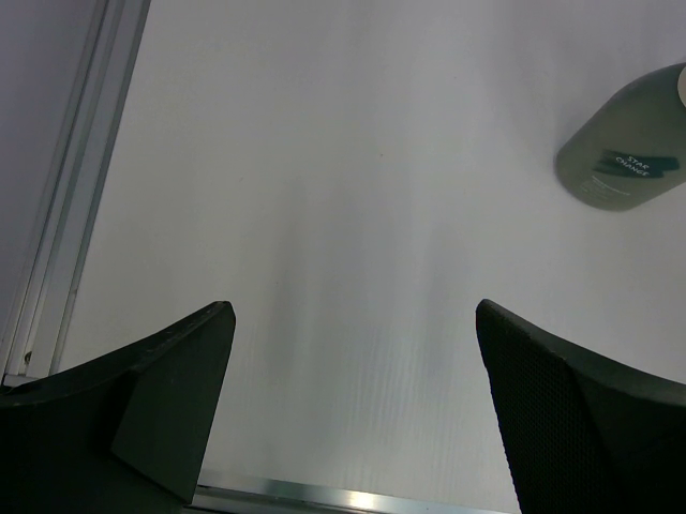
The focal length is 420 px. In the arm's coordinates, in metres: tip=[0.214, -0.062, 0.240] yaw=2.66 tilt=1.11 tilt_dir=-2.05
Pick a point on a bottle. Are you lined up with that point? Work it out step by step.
Bottle: pixel (625, 157)
Going straight down, the gripper lands at: (357, 340)
Offset right in the picture: about 0.199 m
Offset up in the picture: about 0.127 m
Picture right, in the arm's axes = (cos(yaw), sin(yaw)) = (cos(2.66), sin(2.66)) = (-0.886, 0.463)
Picture up, in the arm's axes = (-sin(yaw), cos(yaw)) = (-0.463, -0.886)
Move = offset right * picture right + offset up * picture up = 0.199 * (-0.886, 0.463) + 0.127 * (-0.463, -0.886) = (-0.235, -0.020) m
New position = tip + move = (0.214, -0.062) + (-0.235, -0.020) = (-0.021, -0.082) m
Length of the move = sqrt((-0.235)^2 + (-0.020)^2) = 0.236 m
Lined up (within 0.02 m)? 0.236 >= 0.02, so no
